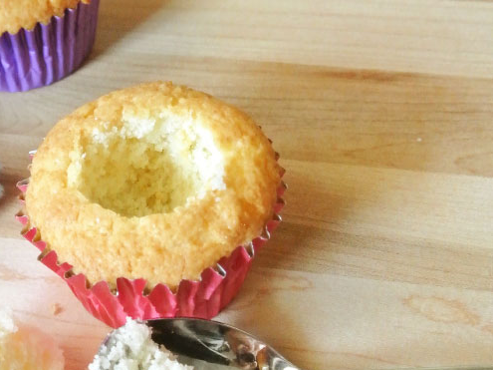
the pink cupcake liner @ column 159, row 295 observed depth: 25cm.
